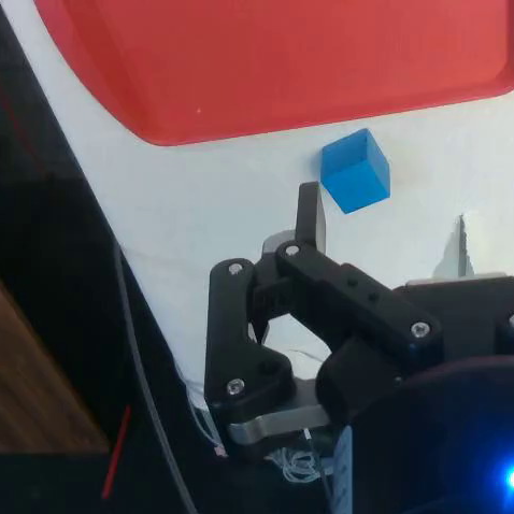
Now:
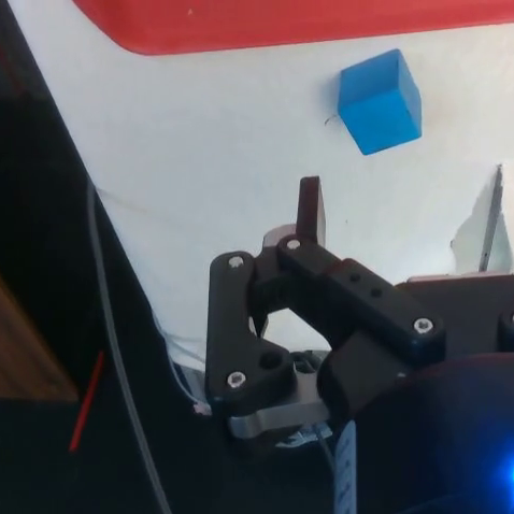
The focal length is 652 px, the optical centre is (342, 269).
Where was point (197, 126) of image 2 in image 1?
[207, 199]
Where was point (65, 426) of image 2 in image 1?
[97, 476]
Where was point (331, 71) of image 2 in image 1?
[314, 149]
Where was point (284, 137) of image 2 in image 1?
[280, 203]
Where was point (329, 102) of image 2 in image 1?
[313, 173]
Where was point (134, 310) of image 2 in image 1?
[157, 365]
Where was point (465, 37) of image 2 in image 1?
[418, 116]
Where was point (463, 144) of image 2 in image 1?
[429, 200]
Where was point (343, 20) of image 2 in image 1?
[320, 110]
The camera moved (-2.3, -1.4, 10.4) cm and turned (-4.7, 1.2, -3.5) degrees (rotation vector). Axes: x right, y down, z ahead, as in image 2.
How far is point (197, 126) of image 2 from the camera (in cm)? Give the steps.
Same point in image 1: (207, 199)
Lens distortion: small
Without the rotation = (207, 199) rotated by (4.7, -1.2, 3.5) degrees = (197, 135)
Parallax in y = 135 − 126 = 9 px, too small to triangulate
Estimated depth ≈ 56.8 cm
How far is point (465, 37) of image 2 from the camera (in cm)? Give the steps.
Same point in image 1: (418, 116)
Lens distortion: small
Without the rotation = (418, 116) rotated by (4.7, -1.2, 3.5) degrees = (417, 63)
Parallax in x = 417 − 465 = -48 px
Pixels from centre = 417 − 342 = 75 px
Depth = (focal length × move right − pixels from centre × move ahead) / parallax = (652 × (-2.3) − 75 × 10.4) / (-48) = (-1499.6 − 780) / (-48) = -2279.6 / (-48) = 47.5 cm
